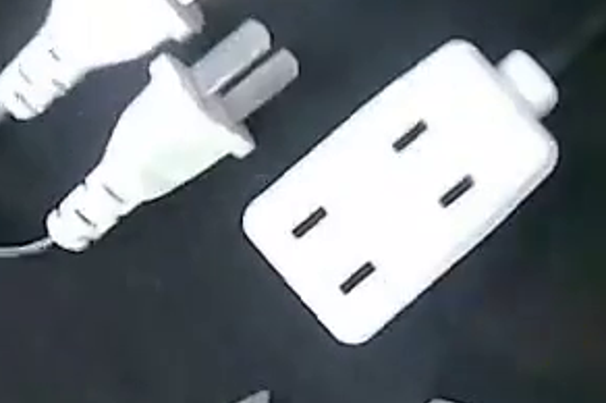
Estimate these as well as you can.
Question: I'm about to grab the white adapter block at <445, 152>. How wide is it? Give it in centimetres.
Answer: roughly 2.9 centimeters

Question: The length of the white adapter block at <445, 152> is what? Give it in centimetres.
Answer: roughly 5.5 centimeters

Question: Report the depth value at the white adapter block at <445, 152>. Give it in centimetres.
Answer: roughly 15.3 centimeters

